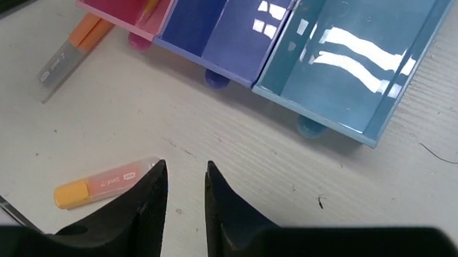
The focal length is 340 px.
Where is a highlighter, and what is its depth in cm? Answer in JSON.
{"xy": [92, 29], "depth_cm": 31.8}
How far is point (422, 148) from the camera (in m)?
0.233
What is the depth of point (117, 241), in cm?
7.4
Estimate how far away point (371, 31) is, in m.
0.243
